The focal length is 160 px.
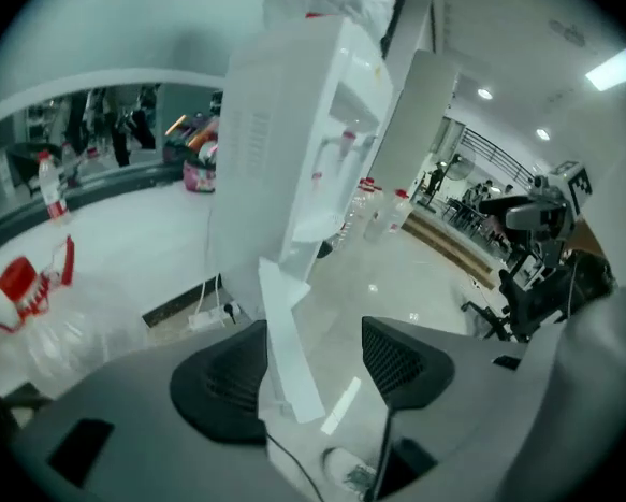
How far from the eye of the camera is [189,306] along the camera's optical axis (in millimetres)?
525

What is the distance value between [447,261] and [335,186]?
2.02m

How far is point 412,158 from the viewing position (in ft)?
3.88

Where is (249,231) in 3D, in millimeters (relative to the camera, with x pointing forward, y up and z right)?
(344, 42, -141)

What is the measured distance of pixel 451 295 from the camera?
1144 mm

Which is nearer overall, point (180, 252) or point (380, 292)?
point (180, 252)

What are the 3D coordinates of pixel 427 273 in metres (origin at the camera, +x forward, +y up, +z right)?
(1.283, -0.211, 1.033)

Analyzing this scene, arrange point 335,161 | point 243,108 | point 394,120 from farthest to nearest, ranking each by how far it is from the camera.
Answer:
point 394,120
point 335,161
point 243,108

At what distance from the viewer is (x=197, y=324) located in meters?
0.48

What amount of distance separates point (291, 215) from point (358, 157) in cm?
28.1

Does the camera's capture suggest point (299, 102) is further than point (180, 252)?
No

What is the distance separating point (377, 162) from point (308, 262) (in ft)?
4.27

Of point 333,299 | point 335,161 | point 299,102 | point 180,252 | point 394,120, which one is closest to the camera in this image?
point 299,102

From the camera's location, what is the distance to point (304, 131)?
0.19 m

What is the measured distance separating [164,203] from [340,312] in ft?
2.69

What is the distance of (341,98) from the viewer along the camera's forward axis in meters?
0.19

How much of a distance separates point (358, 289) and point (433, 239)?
5.414 feet

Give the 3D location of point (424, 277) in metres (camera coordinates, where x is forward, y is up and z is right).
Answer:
(1.212, -0.234, 0.942)

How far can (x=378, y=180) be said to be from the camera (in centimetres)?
142.4

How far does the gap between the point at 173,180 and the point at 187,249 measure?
30.6 cm

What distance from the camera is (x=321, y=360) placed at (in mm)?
552

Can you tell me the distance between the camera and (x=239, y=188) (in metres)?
0.30

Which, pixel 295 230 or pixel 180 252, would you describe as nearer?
pixel 295 230
